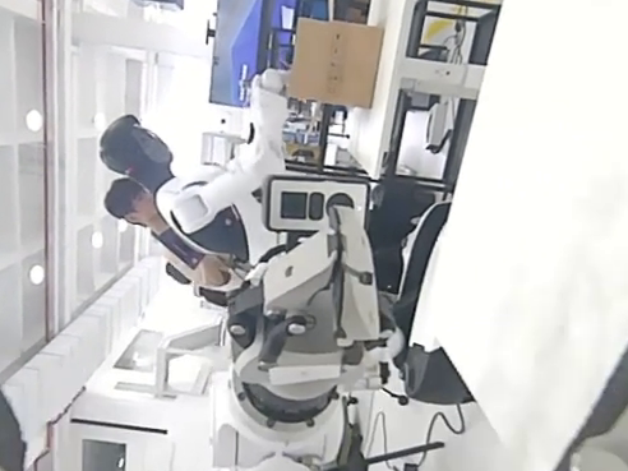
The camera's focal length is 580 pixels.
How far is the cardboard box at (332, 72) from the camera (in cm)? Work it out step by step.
Actual span ~ 22.6 cm
Edge pixels: (328, 102), (340, 21)
Apparent span = sqrt((340 - 328)**2 + (102 - 21)**2) = 82 px
Distance = focal length * actual span / apparent span = 580 * 22.6 / 82 = 159.9 cm
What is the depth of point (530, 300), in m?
0.44
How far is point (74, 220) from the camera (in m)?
5.58
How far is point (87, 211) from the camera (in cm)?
572.5
